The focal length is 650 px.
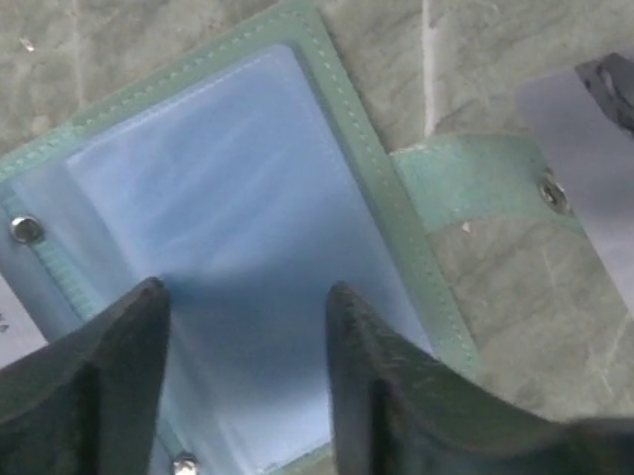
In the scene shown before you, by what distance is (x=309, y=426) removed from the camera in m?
0.168

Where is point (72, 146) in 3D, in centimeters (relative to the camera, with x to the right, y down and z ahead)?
(-5.4, -2.0, 13.9)

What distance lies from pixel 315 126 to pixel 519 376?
0.087 meters

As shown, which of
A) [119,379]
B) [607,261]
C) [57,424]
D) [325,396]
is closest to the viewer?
[57,424]

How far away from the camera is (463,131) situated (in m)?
0.155

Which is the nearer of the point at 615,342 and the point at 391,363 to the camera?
the point at 391,363

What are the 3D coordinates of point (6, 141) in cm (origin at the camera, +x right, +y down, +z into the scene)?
(-6.9, -2.1, 13.9)

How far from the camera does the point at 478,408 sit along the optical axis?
8.0cm

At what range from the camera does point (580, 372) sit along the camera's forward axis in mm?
179

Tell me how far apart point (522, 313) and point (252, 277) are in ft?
0.233

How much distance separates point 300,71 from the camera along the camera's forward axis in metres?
0.143

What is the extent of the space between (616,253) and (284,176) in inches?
2.72

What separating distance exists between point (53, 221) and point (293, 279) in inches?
2.24

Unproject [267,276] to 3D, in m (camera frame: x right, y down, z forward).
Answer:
(-0.012, 0.009, 0.154)

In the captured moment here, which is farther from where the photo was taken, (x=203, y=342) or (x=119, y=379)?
(x=203, y=342)

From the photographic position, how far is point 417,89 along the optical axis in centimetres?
15.1

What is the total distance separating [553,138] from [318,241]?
61 mm

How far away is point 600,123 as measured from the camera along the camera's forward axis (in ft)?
0.335

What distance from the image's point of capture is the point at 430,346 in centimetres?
16.8

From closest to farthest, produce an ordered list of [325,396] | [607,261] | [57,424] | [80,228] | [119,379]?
[57,424], [119,379], [607,261], [80,228], [325,396]

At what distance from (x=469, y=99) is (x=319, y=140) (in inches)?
1.47

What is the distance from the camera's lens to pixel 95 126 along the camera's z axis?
138 millimetres

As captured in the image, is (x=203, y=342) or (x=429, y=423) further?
(x=203, y=342)
